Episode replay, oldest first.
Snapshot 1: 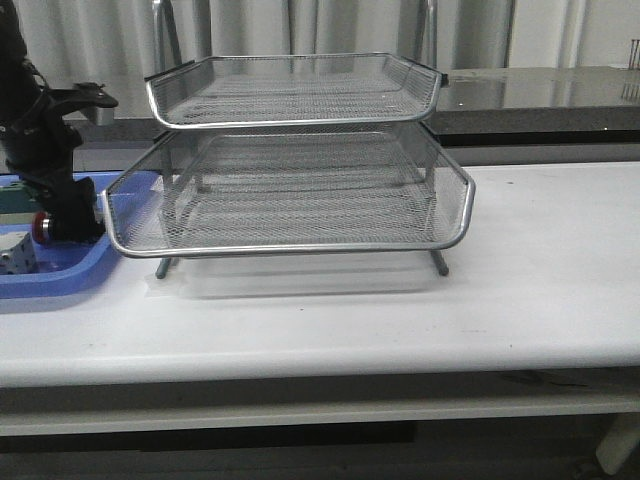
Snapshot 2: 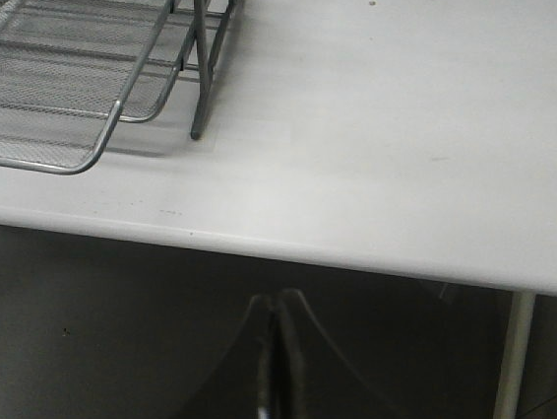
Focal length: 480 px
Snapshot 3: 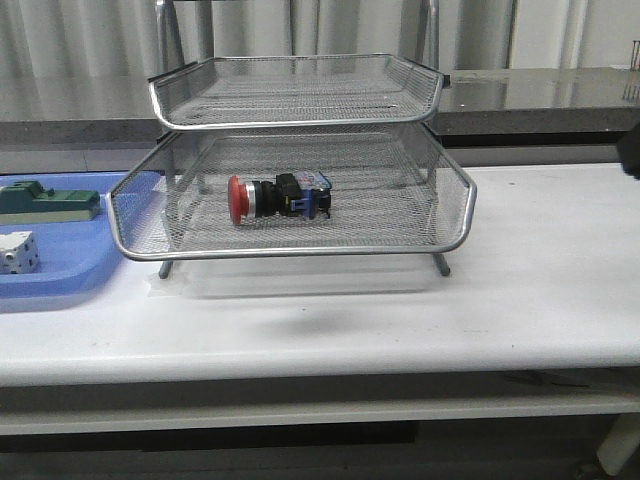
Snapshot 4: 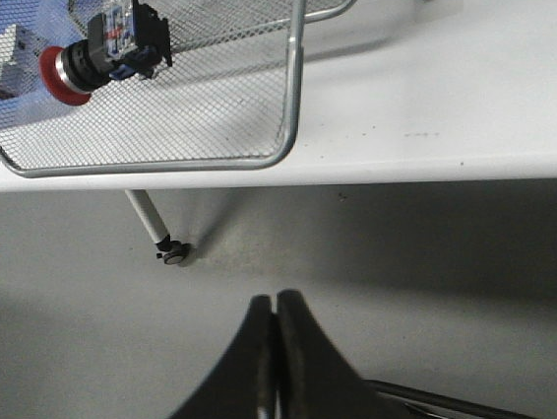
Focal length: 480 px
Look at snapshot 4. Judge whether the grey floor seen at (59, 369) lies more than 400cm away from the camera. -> No
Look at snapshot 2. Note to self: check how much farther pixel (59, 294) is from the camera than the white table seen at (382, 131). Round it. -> By about 60cm.
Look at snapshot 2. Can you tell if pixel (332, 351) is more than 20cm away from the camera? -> No
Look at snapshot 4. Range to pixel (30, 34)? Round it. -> The camera is 35cm from pixel (30, 34).
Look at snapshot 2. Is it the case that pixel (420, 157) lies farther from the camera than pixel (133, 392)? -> No
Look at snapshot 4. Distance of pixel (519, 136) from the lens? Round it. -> It's roughly 27cm from the lens.
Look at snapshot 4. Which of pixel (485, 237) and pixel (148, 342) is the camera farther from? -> My answer is pixel (148, 342).
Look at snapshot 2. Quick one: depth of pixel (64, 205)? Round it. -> Approximately 44cm.
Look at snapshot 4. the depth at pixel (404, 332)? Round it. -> Depth: 103cm.
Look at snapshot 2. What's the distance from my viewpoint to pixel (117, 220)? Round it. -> I'd say 44cm.
